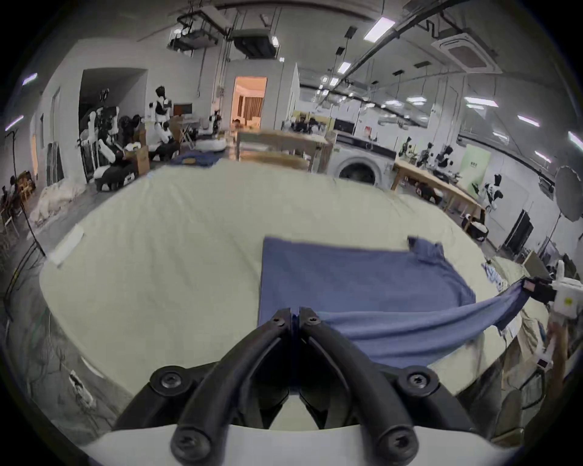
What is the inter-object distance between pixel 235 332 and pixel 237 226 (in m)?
0.27

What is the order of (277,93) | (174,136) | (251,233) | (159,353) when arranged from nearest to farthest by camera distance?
(159,353) → (251,233) → (174,136) → (277,93)

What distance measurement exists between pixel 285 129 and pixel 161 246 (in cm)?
267.9

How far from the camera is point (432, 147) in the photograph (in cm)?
371.9

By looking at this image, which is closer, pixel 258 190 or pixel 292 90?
pixel 258 190

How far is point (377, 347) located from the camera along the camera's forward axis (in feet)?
0.63

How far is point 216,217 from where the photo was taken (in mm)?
453

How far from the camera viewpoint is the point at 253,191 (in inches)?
24.85

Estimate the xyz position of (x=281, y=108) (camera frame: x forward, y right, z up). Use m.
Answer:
(4.870, -0.364, 4.239)

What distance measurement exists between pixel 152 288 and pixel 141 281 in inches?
1.34

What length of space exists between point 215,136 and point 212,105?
2.44 m

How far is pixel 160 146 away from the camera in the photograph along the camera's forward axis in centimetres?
235.2

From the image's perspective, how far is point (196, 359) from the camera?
180mm

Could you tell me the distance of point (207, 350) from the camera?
0.20 metres

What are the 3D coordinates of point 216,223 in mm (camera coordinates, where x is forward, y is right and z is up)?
(431, -199, 26)

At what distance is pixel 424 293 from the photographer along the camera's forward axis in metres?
0.34

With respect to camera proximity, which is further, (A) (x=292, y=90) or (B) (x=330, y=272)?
(A) (x=292, y=90)

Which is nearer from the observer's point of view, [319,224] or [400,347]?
[400,347]

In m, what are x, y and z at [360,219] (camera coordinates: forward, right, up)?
(0.599, 0.252, 0.051)

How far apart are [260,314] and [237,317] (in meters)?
0.04

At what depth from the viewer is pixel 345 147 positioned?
1.26 m

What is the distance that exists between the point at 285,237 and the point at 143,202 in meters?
0.50

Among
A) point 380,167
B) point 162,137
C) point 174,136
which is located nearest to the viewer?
point 380,167
